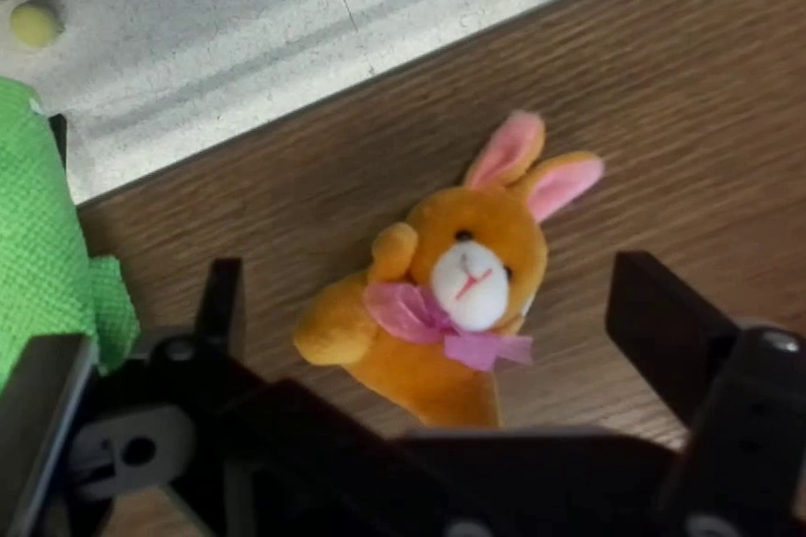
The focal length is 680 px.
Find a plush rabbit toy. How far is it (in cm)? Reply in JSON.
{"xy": [415, 321], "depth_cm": 15.3}
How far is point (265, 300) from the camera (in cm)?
20.1
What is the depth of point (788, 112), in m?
0.19
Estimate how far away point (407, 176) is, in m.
0.19
